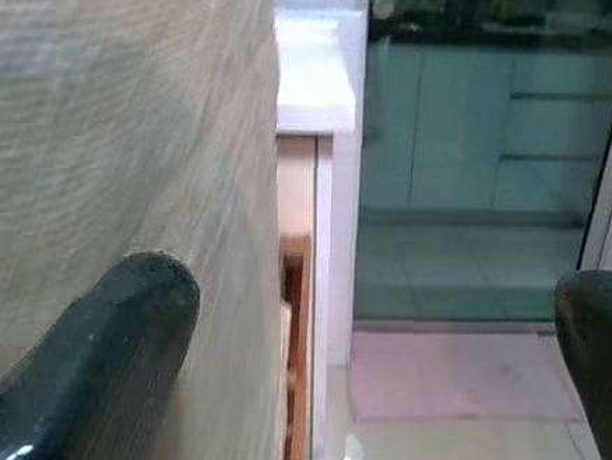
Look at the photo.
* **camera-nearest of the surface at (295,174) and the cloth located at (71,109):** The cloth located at (71,109).
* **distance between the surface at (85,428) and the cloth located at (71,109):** 52mm.
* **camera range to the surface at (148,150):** 121mm.
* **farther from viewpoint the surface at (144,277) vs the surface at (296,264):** The surface at (296,264).
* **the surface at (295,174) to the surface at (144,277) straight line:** 610mm.
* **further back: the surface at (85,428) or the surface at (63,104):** The surface at (63,104).
